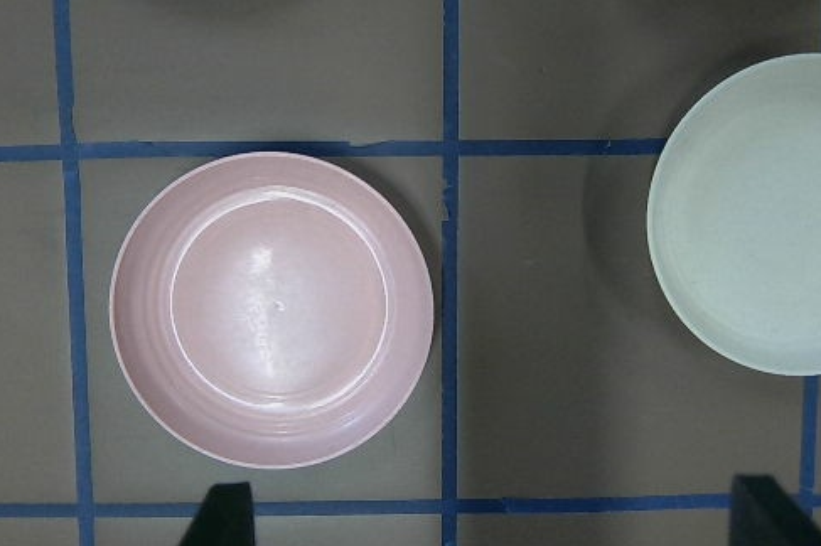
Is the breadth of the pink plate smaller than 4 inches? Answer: No
